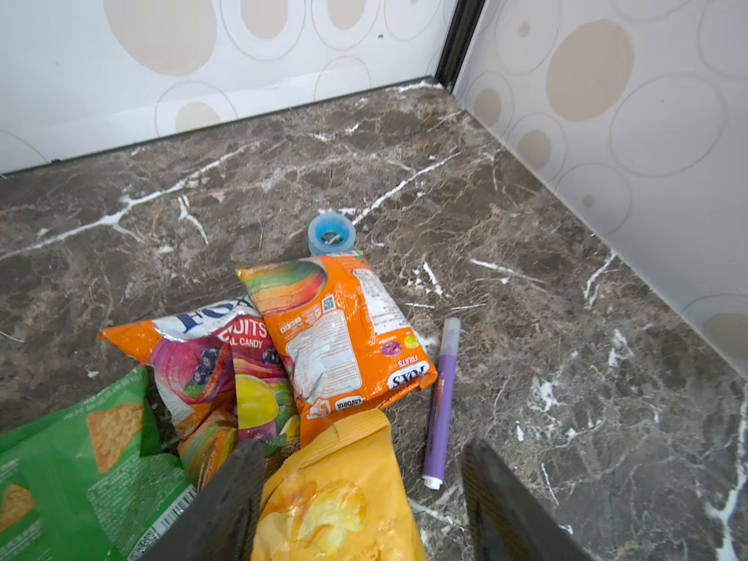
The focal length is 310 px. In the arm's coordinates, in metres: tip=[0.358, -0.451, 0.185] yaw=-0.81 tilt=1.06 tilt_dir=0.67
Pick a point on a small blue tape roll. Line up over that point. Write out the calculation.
Small blue tape roll: at (331, 234)
Where the gripper would land: (328, 482)
Error right in the picture ≈ -0.004 m
Error up in the picture ≈ 0.210 m
Picture right, in the arm's axes = (cos(yaw), sin(yaw)) = (cos(-0.81), sin(-0.81)) = (0.689, -0.724)
Picture up, in the arm's axes = (-sin(yaw), cos(yaw)) = (0.724, 0.689)
Move = error right × picture right + error up × picture up = -0.004 × (0.689, -0.724) + 0.210 × (0.724, 0.689) = (0.149, 0.148) m
New position = tip + move = (0.358, -0.451) + (0.149, 0.148) = (0.507, -0.303) m
Distance to move = √(0.149² + 0.148²) = 0.210 m
Lined up to begin with (within 0.02 m)? 0.210 ≥ 0.02, so no
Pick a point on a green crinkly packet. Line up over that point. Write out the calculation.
Green crinkly packet: at (43, 476)
Where the gripper would land: (328, 482)
Error right in the picture ≈ -0.161 m
Error up in the picture ≈ 0.005 m
Picture right, in the arm's axes = (cos(yaw), sin(yaw)) = (cos(-0.81), sin(-0.81)) = (0.689, -0.724)
Picture up, in the arm's axes = (-sin(yaw), cos(yaw)) = (0.724, 0.689)
Move = error right × picture right + error up × picture up = -0.161 × (0.689, -0.724) + 0.005 × (0.724, 0.689) = (-0.107, 0.120) m
New position = tip + move = (0.358, -0.451) + (-0.107, 0.120) = (0.251, -0.331) m
Distance to move = √((-0.107)² + 0.120²) = 0.161 m
Lined up to begin with (within 0.02 m)? 0.161 ≥ 0.02, so no
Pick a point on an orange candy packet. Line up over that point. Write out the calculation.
Orange candy packet: at (207, 359)
Where the gripper would land: (328, 482)
Error right in the picture ≈ -0.085 m
Error up in the picture ≈ 0.067 m
Picture right, in the arm's axes = (cos(yaw), sin(yaw)) = (cos(-0.81), sin(-0.81)) = (0.689, -0.724)
Picture up, in the arm's axes = (-sin(yaw), cos(yaw)) = (0.724, 0.689)
Move = error right × picture right + error up × picture up = -0.085 × (0.689, -0.724) + 0.067 × (0.724, 0.689) = (-0.010, 0.108) m
New position = tip + move = (0.358, -0.451) + (-0.010, 0.108) = (0.348, -0.343) m
Distance to move = √((-0.010)² + 0.108²) = 0.108 m
Lined up to begin with (within 0.02 m)? 0.108 ≥ 0.02, so no
